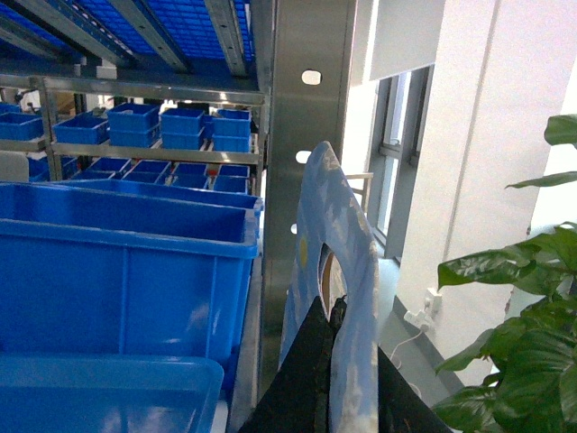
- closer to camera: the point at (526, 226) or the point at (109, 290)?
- The point at (109, 290)
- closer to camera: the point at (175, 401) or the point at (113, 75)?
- The point at (175, 401)
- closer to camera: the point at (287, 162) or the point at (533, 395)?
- The point at (287, 162)
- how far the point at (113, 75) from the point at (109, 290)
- 687 millimetres
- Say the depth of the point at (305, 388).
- 66 millimetres
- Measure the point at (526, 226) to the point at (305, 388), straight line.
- 1235 millimetres
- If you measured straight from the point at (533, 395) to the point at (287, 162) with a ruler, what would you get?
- 829 millimetres
